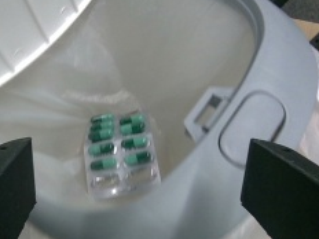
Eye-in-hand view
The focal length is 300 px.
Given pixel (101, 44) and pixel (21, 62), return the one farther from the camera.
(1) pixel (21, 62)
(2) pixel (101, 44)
2
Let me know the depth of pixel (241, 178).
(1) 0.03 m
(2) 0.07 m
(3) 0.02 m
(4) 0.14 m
4
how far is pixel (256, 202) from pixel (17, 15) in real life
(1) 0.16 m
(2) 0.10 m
1
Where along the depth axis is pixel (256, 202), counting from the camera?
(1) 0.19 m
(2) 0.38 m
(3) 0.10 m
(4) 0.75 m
3
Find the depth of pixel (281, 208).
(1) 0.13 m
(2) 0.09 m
2
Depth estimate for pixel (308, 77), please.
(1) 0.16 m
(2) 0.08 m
1
